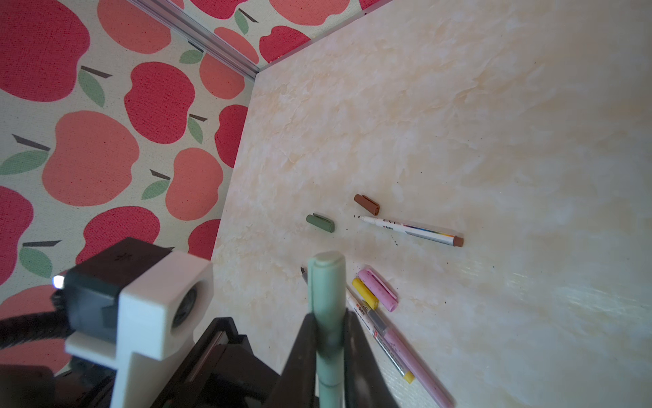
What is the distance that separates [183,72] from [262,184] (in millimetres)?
370

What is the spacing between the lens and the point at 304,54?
20.48 inches

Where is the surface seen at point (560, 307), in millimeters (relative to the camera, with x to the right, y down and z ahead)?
(185, 86, 182)

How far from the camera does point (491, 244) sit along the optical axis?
0.722 ft

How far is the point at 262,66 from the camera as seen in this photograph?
69.9cm

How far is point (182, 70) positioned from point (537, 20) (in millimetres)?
718

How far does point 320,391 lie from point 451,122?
277 millimetres

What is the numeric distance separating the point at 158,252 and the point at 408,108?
309 millimetres

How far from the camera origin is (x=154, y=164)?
1.849 ft

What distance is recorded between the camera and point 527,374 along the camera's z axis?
186mm

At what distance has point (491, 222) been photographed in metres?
0.224

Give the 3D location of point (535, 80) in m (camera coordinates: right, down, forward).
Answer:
(0.203, -0.105, 0.225)

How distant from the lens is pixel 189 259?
109mm

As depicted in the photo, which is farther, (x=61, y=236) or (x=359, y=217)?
(x=61, y=236)

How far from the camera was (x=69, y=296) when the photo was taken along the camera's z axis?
9.1cm

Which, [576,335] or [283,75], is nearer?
[576,335]
